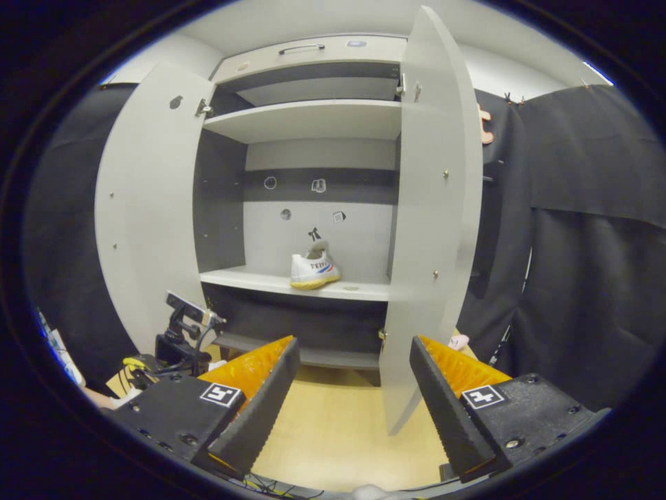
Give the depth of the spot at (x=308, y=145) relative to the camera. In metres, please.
I'd say 0.653 metres.

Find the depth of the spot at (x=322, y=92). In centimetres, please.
51.3 centimetres from the camera.

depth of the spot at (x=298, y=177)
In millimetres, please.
678 millimetres.

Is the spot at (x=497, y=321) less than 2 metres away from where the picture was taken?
yep

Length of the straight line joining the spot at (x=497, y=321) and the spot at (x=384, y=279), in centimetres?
~87.6 centimetres

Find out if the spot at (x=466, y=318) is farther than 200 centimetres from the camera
nope

